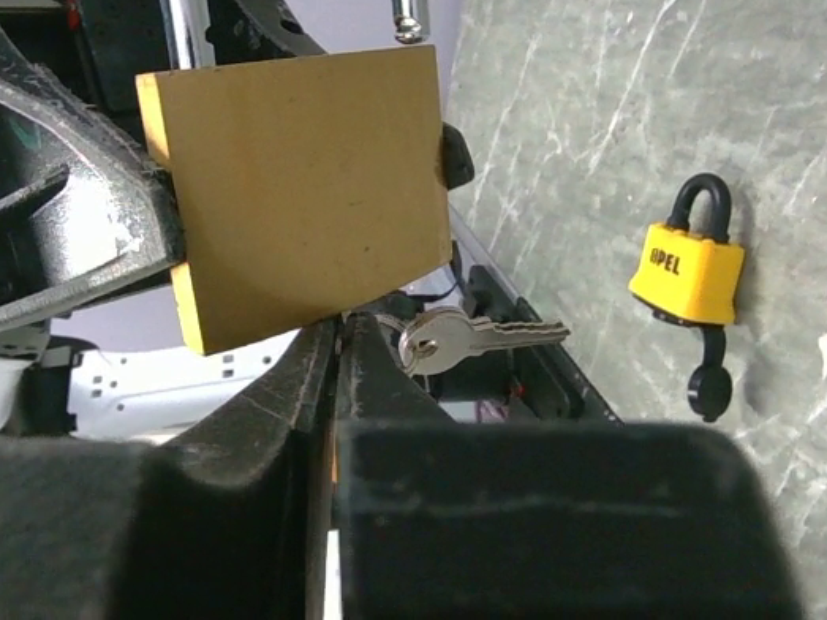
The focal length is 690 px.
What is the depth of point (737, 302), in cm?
30.1
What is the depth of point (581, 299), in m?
0.44
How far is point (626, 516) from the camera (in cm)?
3.1
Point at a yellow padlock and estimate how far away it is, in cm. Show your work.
Pixel: (688, 272)
Endpoints: (679, 323), (701, 174)
Size in the image = sqrt((701 - 679)^2 + (323 - 174)^2) = 151 px
True size ≈ 6.8 cm
Distance = focal length * true size / size in the image = 690 * 6.8 / 151 = 31.1 cm
